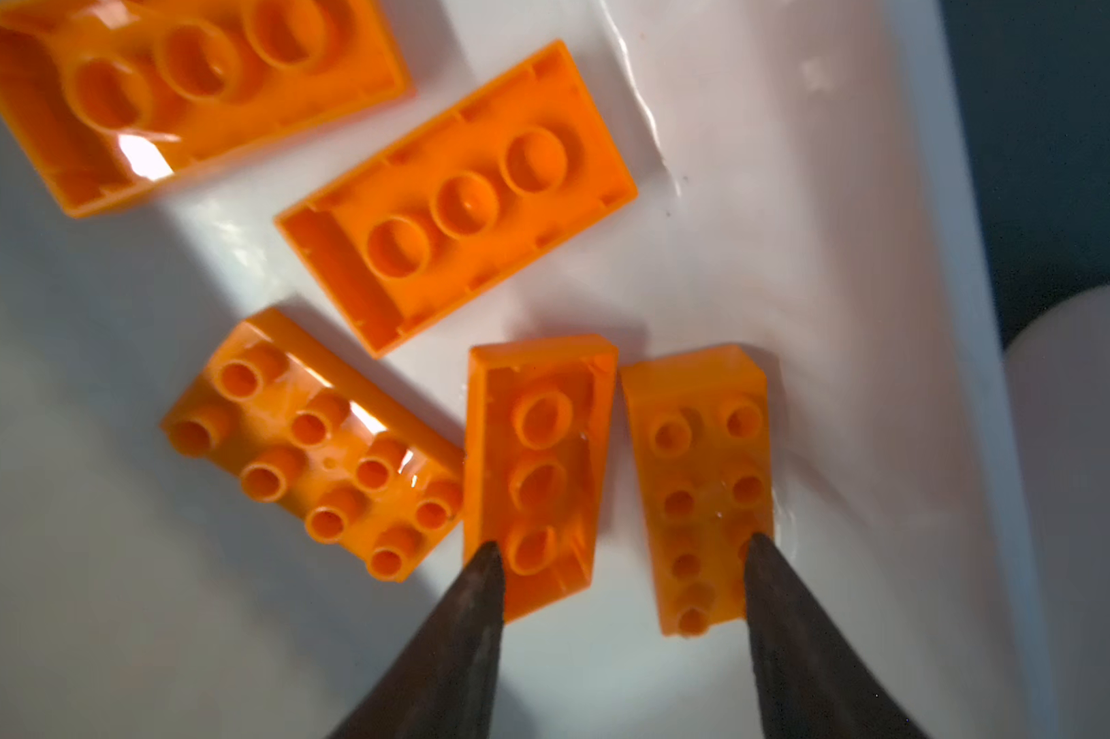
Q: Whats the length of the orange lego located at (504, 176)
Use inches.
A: 2.5
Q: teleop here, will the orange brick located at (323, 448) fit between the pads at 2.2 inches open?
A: yes
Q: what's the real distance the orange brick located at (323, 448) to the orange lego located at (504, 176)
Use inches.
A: 2.8
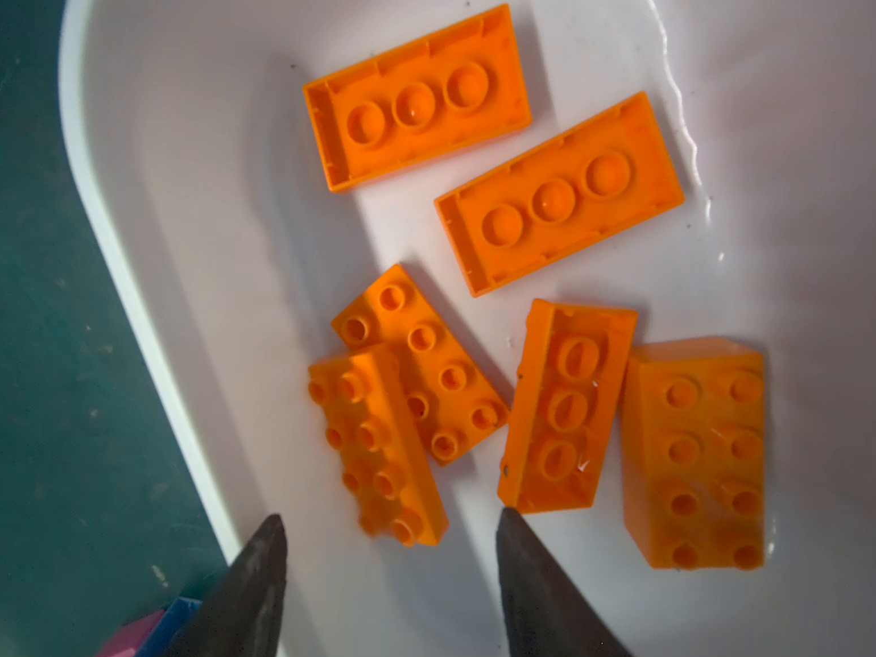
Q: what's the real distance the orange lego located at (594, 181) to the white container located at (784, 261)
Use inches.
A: 2.4
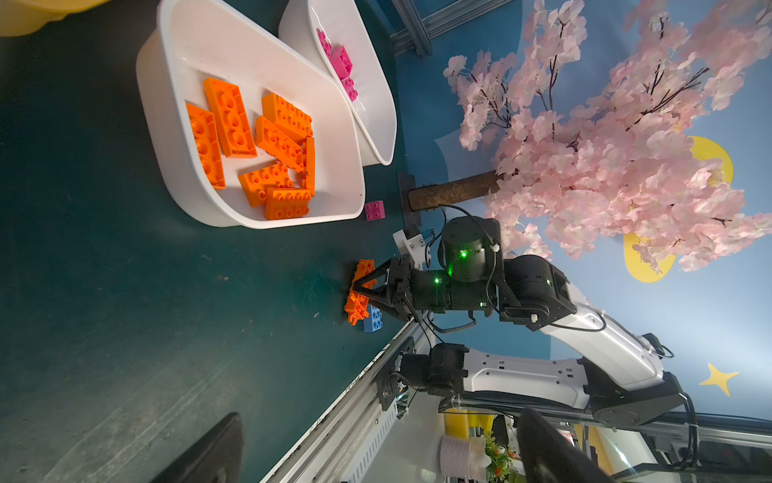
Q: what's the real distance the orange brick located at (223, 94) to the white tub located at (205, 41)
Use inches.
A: 1.5
